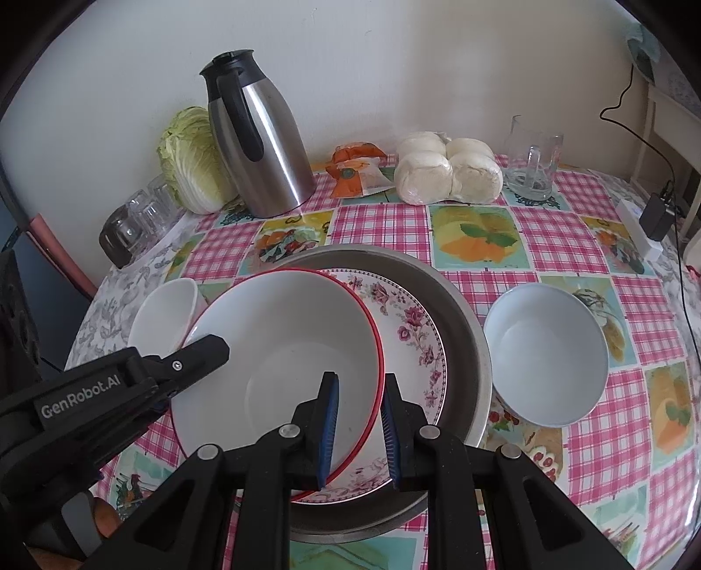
Q: Please tell me the depth of the round pale bowl near 546,355 as seen from the camera. Use centimeters.
A: 17.8 cm
Q: Please tell me the depth of the cabbage near 192,162 as seen from the camera. Use centimeters.
A: 33.3 cm
Q: Please tell me the depth of the orange packet near 355,171 as seen from the camera. Use centimeters.
A: 34.6 cm
Q: Please tell me the depth of the floral plate near 407,337 as seen from the camera. Use centimeters.
A: 19.8 cm
Q: Please tell me the depth of the spot at 515,283 as seen from the camera. Use centimeters.
A: 25.1 cm
Q: Please tell me the depth of the steel pan near 464,324 as seen from the camera. Use centimeters.
A: 17.2 cm
Q: Where along the depth axis is the steel thermos jug near 259,140, counting from the camera (centimeters)?
A: 26.0 cm
